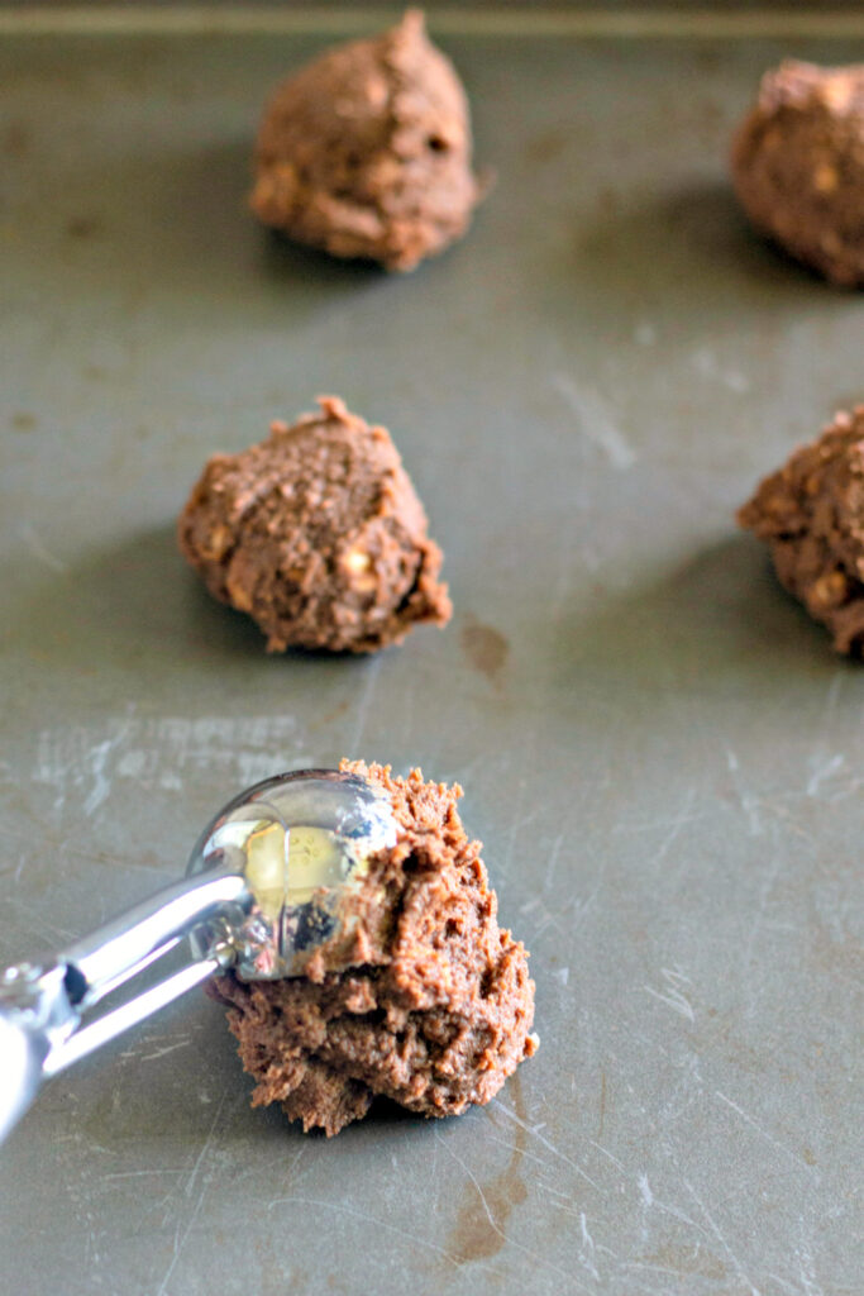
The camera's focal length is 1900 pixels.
As seen in the photo, which lies farther from the camera: the chocolate cookie dough at (396, 984) or pixel (77, 686)? Answer: pixel (77, 686)
Kindly provide the distance between pixel (289, 904) and the chocolate cookie dough at (396, 984). Give it in centimeters. Answer: 1.8
Distance between pixel (77, 686) and pixel (810, 839) please
Give it in centimeters. Answer: 11.5
Report the depth value at pixel (14, 1039). Give it in centimeters. Answer: 21.6
